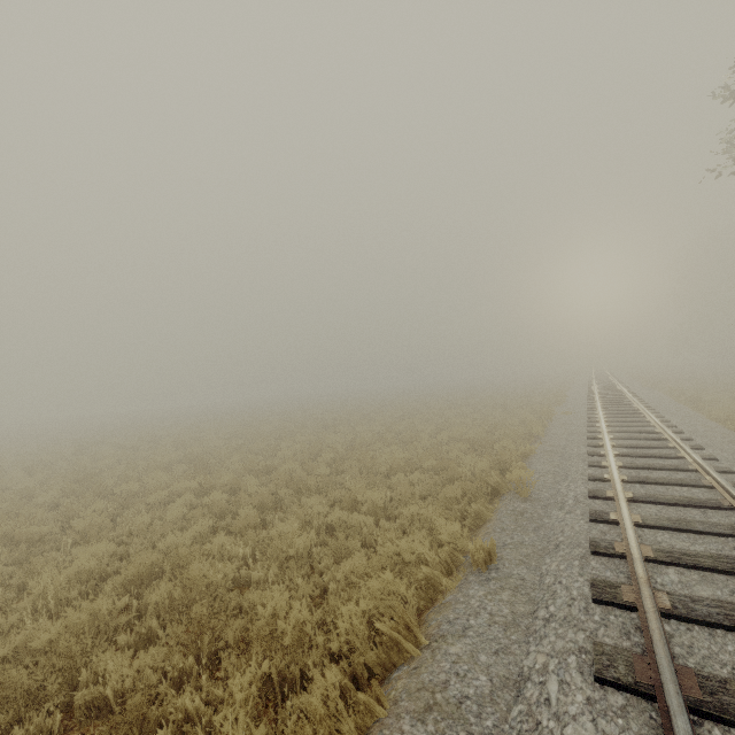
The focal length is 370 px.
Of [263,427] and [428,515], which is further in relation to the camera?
[263,427]

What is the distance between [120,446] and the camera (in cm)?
1970

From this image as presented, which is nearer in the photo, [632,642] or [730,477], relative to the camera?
[632,642]

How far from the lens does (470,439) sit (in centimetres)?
1349

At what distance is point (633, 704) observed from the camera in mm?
2711

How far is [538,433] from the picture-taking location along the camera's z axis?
1327 centimetres

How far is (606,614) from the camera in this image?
3.65 meters

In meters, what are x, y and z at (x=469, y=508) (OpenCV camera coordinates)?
(1.99, 2.75, 7.19)

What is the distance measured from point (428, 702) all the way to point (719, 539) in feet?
15.1

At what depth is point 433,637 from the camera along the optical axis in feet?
12.5

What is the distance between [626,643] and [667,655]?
0.51m

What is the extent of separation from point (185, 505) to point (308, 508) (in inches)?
135

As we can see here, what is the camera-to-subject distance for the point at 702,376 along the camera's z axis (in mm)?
33125

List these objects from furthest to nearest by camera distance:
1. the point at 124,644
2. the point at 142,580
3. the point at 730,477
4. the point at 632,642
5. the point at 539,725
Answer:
the point at 730,477, the point at 142,580, the point at 124,644, the point at 632,642, the point at 539,725

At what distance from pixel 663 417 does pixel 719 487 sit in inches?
346

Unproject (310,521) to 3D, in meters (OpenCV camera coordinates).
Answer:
(-1.19, 3.22, 7.66)

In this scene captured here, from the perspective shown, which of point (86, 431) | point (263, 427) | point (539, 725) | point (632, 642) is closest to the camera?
point (539, 725)

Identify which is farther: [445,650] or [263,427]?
[263,427]

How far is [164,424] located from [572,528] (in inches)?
1294

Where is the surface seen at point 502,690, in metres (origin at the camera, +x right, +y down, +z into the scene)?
(1.13, 2.71, 3.09)

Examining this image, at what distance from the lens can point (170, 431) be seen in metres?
26.4

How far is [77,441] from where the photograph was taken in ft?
75.6

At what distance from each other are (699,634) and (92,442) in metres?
26.9
